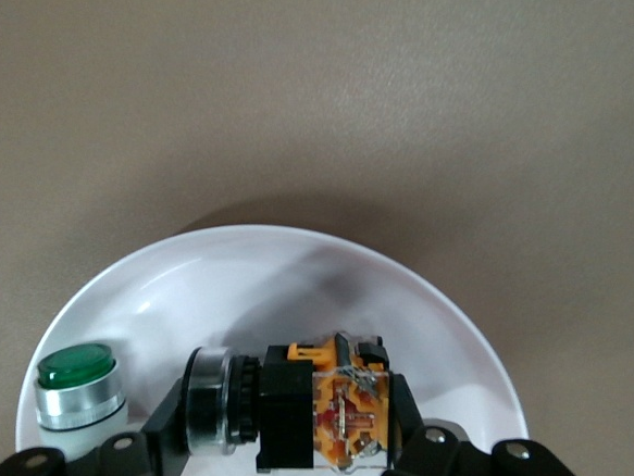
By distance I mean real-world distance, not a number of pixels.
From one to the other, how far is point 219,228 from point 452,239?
8.1 cm

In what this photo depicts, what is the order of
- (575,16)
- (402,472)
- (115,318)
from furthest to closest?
(115,318) → (575,16) → (402,472)

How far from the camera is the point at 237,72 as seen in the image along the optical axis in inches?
5.64

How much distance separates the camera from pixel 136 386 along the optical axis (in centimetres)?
15.9

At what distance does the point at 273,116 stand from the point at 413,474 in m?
0.114

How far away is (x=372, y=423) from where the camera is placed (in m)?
0.129

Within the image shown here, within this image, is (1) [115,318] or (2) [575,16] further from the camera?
(1) [115,318]

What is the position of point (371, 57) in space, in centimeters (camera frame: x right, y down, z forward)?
(1.8, -6.0, 13.9)

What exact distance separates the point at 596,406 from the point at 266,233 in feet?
0.454

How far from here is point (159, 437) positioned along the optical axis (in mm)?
117

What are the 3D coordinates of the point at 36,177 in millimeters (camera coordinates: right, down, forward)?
(-104, -22, 155)

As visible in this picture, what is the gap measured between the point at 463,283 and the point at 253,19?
0.117 m

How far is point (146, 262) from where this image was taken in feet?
0.474

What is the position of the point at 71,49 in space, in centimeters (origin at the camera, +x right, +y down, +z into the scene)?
(-8.6, -6.6, 14.6)

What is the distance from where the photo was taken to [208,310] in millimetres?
153

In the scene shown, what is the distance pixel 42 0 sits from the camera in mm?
143

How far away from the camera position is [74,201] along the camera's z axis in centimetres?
15.6

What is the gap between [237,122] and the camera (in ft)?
0.480

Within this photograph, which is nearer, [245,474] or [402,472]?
[402,472]

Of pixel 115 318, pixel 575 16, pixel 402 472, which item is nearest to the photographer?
pixel 402 472

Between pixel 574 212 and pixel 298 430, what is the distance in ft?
0.384

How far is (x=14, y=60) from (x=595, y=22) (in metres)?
0.196
